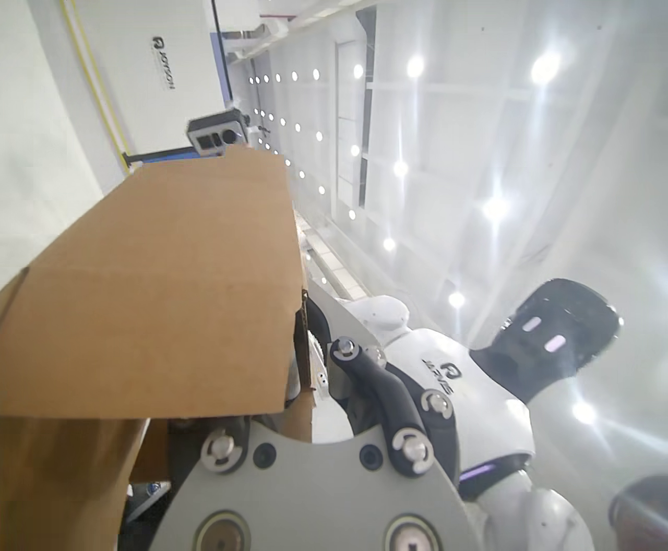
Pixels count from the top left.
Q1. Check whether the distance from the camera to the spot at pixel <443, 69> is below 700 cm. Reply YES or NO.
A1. YES

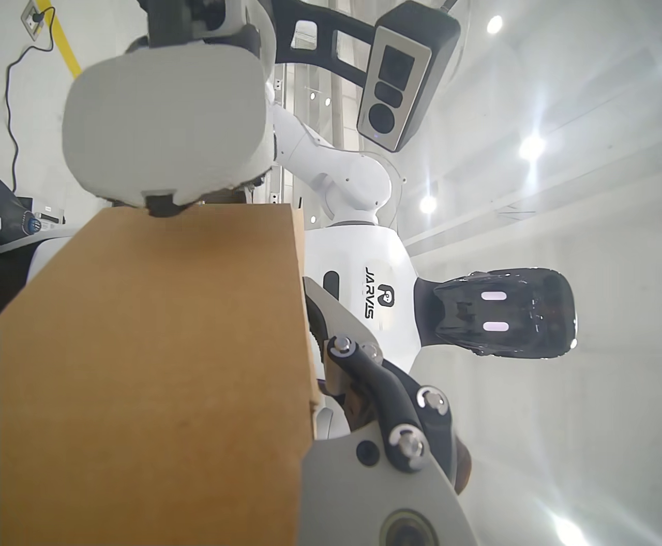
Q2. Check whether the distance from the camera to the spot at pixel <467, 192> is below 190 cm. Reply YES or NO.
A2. NO

